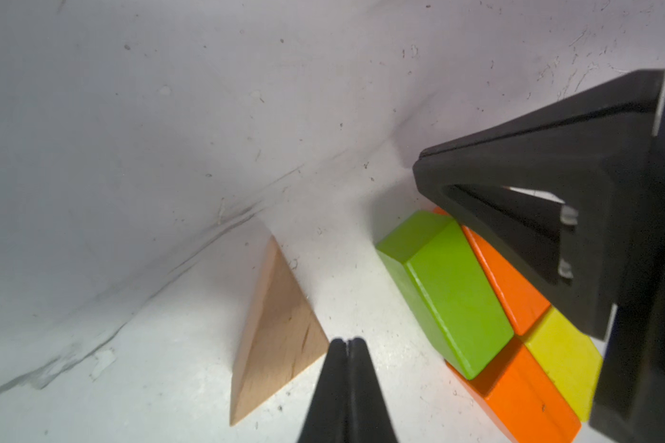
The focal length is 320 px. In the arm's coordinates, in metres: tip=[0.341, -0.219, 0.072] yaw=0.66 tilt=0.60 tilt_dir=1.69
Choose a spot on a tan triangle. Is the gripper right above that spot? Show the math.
Tan triangle: pixel (278, 328)
Where the gripper would land: (311, 299)
Gap right in the image ≈ -0.018 m
Gap up in the image ≈ 0.001 m
Image right, in the arm's axes = (cos(yaw), sin(yaw)) = (cos(0.66), sin(0.66)) = (0.790, 0.613)
Image up, in the arm's axes = (-sin(yaw), cos(yaw)) = (-0.613, 0.790)
Move = gap right × image right + gap up × image up = -0.018 × (0.790, 0.613) + 0.001 × (-0.613, 0.790) = (-0.015, -0.010) m
New position = tip + move = (0.341, -0.219) + (-0.015, -0.010) = (0.326, -0.229) m
Length of the move = √((-0.015)² + (-0.010)²) = 0.018 m
Lined up (within 0.02 m)? 0.018 < 0.02, so yes
